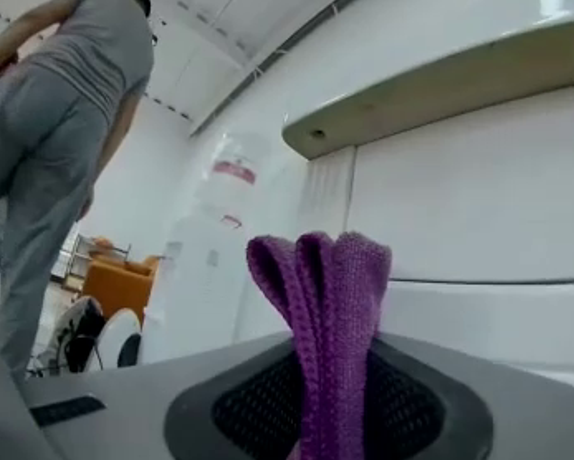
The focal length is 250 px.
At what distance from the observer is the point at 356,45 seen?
3.782 feet

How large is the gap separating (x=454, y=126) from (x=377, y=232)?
7.3 centimetres

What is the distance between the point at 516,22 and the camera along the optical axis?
57 millimetres

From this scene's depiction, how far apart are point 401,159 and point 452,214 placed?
1.89 inches

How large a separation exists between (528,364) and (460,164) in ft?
0.310

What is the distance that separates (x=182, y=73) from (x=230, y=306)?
9.651ft

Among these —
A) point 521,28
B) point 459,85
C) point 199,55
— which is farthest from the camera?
point 199,55

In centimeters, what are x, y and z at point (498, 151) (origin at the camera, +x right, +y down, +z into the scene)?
(9.8, -3.6, 8.7)

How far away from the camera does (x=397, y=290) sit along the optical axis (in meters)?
0.111

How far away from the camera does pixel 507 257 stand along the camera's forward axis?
7.7cm

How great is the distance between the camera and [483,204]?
8.9cm

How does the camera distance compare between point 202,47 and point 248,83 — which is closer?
point 202,47

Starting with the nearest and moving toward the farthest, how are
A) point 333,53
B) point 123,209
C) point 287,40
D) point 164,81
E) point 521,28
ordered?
point 521,28
point 333,53
point 287,40
point 164,81
point 123,209

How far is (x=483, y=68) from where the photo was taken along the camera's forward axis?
3.08 inches

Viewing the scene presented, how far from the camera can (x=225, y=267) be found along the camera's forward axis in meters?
0.975

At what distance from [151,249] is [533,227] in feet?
12.732

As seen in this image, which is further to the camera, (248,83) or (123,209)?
(123,209)

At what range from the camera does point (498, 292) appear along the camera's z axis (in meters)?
0.076

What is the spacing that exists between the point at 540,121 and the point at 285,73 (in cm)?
213.4

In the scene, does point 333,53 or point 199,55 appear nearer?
point 333,53

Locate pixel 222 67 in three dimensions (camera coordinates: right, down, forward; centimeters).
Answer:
(-77.1, -176.3, 243.7)

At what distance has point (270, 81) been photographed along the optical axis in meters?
2.013

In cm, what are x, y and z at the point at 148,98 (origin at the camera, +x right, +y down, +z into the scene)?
(-211.2, -186.3, 325.7)
